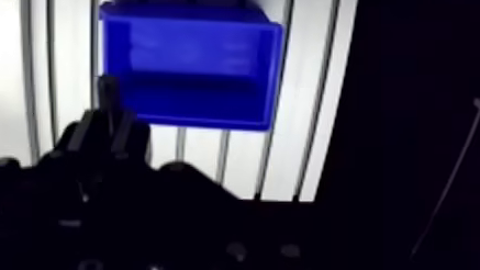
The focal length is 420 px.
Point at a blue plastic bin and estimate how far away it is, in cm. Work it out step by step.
Location: (191, 54)
Endpoints: (105, 60), (277, 71)
Apparent span = sqrt((277 - 105)^2 + (71 - 60)^2) = 172 px
Physical span ≈ 16.7 cm
Depth = focal length * physical span / apparent span = 420 * 16.7 / 172 = 40.8 cm
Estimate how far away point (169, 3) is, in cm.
42.4
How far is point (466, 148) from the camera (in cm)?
152.7
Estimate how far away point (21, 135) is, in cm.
47.2
